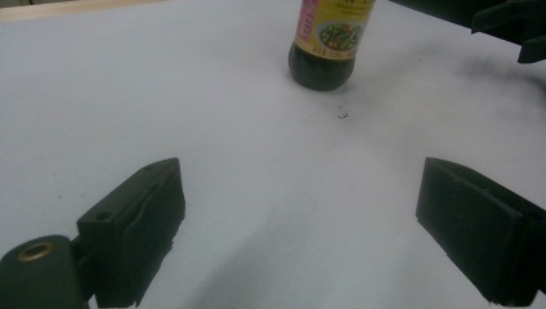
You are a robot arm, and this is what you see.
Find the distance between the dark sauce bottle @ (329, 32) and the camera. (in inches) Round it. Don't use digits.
nine inches
